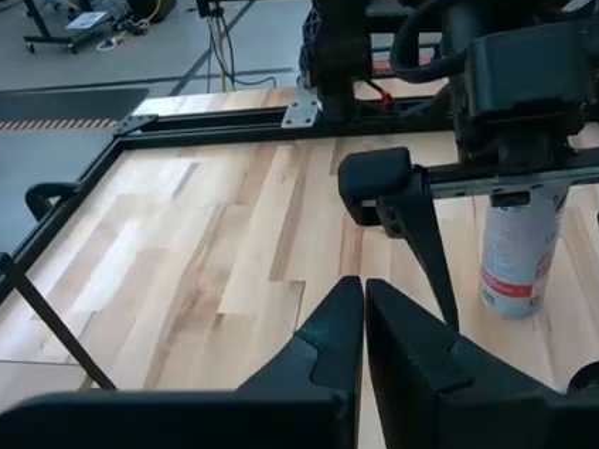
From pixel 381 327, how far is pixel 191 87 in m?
3.186

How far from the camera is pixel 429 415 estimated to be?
60mm

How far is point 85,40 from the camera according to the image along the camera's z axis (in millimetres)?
4138

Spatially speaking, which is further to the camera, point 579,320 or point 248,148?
point 248,148

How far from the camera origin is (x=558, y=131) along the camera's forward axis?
21.5 cm

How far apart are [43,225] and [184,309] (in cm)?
27.6

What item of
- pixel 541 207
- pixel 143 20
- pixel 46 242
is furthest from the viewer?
pixel 143 20

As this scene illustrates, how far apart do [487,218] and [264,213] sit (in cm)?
29.8

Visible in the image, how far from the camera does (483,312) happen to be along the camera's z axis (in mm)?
418

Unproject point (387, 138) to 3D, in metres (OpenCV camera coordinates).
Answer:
(0.128, -0.126, 0.660)

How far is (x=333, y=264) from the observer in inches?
19.67

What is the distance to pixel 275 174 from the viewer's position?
0.645m

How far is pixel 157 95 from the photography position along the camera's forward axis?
9.920 ft

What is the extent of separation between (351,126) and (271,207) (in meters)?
0.186

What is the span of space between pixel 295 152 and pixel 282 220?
151 mm

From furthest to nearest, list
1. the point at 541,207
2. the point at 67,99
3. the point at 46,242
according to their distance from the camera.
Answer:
1. the point at 67,99
2. the point at 46,242
3. the point at 541,207

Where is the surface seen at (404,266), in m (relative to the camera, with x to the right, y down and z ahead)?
(0.110, 0.044, 0.477)

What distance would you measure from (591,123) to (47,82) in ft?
12.614

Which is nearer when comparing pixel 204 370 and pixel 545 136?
pixel 545 136

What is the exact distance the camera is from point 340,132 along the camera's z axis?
2.241ft

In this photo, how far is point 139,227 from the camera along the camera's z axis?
0.612 metres

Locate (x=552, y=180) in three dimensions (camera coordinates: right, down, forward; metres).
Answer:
(0.133, -0.023, 0.233)

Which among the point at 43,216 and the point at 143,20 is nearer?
the point at 43,216
